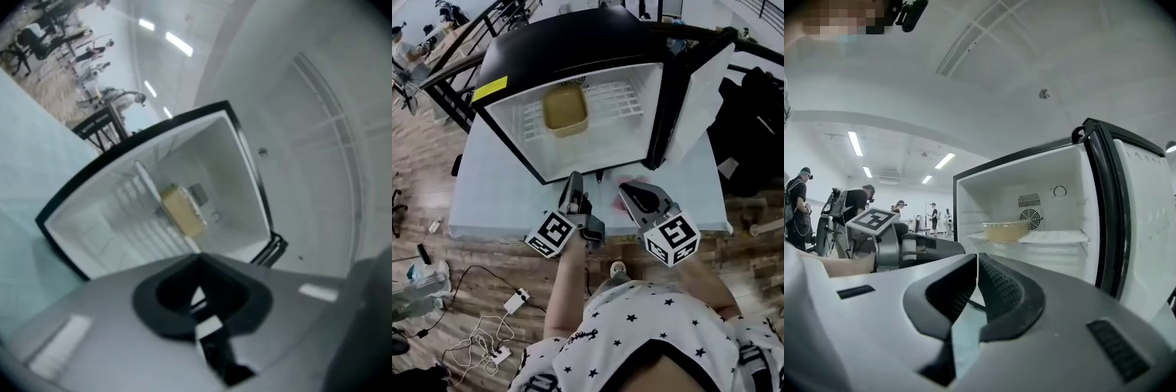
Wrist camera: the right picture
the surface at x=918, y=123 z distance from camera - 117.7 cm
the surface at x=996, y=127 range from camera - 204.1 cm
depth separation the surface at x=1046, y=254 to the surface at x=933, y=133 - 98.7 cm
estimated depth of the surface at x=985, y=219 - 47.8 cm
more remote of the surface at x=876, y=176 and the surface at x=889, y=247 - the surface at x=876, y=176
